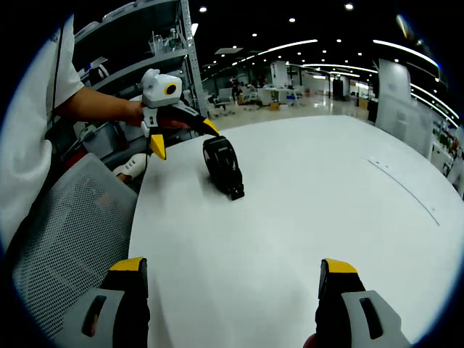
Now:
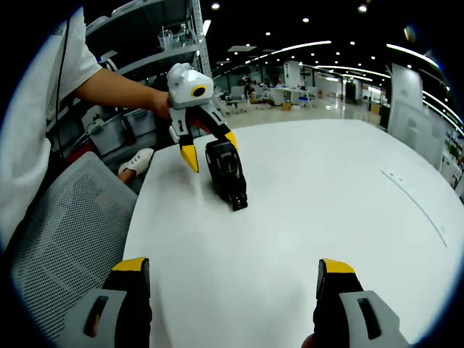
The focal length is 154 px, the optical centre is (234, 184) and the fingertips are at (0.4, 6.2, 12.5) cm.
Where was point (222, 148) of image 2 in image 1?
[219, 144]
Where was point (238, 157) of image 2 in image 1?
[233, 151]
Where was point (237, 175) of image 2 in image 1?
[233, 167]
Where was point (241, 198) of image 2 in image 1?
[238, 188]
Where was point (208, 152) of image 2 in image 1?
[206, 149]
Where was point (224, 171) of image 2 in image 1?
[222, 164]
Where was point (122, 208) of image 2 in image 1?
[124, 207]
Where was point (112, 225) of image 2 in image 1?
[115, 223]
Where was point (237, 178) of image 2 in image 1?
[233, 170]
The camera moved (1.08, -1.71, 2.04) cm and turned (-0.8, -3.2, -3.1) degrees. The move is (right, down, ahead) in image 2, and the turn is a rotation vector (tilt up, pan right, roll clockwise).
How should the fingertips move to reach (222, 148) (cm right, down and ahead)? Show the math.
In image 1: (219, 144)
Lens distortion: small
Corrected for the turn = (219, 144) rotated by (0.8, 3.2, 3.1) degrees = (230, 141)
Disparity in x = 230 - 222 = 8 px, too small to triangulate
Estimated depth ≈ 23.3 cm
Right of the camera = (x - centre x) × depth / focal length = (222 - 234) × 23.3 / 154 = -1.8 cm
Down from the camera = (y - centre y) × depth / focal length = (148 - 184) × 23.3 / 154 = -5.4 cm
From the fingertips = (right, down, depth) - fingertips = (-1.8, -5.4, 23.3) - (0.4, 6.2, 12.5) = (-2.2, -11.6, 10.8) cm
Between the fingers? no
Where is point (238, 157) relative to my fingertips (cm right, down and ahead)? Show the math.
In image 1: (233, 151)
Lens distortion: small
Corrected for the turn = (233, 151) rotated by (0.8, 3.2, 3.1) degrees = (243, 149)
Disparity in y = 149 - 157 = -8 px, too small to triangulate
Estimated depth ≈ 23.9 cm
Right of the camera = (x - centre x) × depth / focal length = (238 - 234) × 23.9 / 154 = 0.6 cm
Down from the camera = (y - centre y) × depth / focal length = (157 - 184) × 23.9 / 154 = -4.2 cm
From the fingertips = (right, down, depth) - fingertips = (0.6, -4.2, 23.9) - (0.4, 6.2, 12.5) = (0.2, -10.4, 11.4) cm
Between the fingers? no
